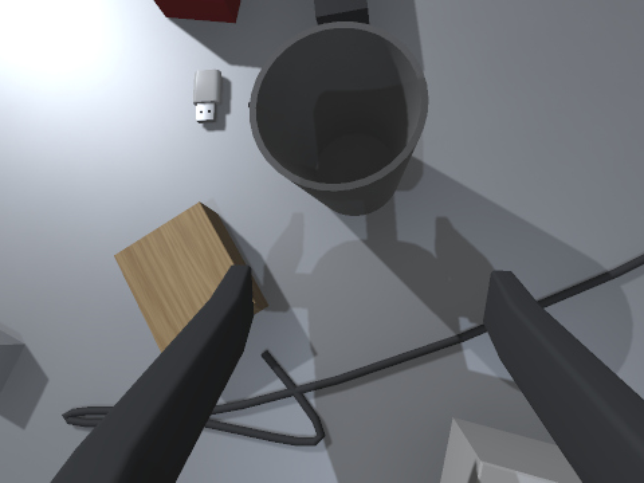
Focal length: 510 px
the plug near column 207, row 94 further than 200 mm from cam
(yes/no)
Yes
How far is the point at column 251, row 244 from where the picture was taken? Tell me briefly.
311 mm.
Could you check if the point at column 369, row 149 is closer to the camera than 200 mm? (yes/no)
No
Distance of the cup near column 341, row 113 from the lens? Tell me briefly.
It's 287 mm away.
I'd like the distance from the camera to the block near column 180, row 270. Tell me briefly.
Roughly 283 mm.
